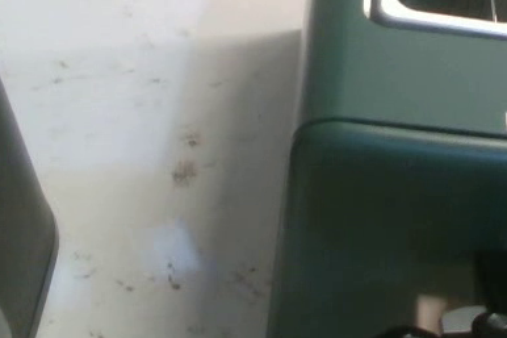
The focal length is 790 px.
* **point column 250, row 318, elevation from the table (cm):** 0.0
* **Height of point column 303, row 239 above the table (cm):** 11.6
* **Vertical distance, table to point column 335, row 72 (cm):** 15.5
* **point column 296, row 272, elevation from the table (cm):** 9.9
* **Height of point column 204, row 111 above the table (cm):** 0.0
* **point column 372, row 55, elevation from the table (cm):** 15.6
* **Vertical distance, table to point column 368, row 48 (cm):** 15.6
